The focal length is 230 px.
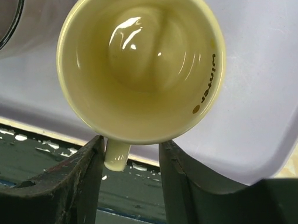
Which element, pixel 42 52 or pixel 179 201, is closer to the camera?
pixel 179 201

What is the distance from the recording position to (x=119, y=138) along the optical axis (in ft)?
0.385

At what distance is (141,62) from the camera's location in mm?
159

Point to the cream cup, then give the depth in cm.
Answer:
(141, 57), 15.8 cm

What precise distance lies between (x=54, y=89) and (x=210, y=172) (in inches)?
6.69

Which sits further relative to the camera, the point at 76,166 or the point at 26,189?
the point at 76,166

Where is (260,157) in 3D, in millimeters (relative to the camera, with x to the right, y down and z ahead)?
(108, 44, 228)

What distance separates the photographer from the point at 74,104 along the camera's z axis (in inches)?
4.54

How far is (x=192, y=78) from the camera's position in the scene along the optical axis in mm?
136

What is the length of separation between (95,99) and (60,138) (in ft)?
0.384

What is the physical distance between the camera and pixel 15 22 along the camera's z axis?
0.115 m

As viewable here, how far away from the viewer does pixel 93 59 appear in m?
0.140

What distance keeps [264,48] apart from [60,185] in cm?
19.1

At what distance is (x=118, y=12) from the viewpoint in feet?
0.444

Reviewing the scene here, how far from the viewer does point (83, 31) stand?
119 mm

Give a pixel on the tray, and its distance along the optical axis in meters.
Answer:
(267, 57), 0.198 meters

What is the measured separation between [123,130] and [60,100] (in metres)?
0.115

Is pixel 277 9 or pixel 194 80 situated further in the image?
pixel 277 9

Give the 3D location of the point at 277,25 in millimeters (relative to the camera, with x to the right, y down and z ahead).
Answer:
(104, -70, 190)
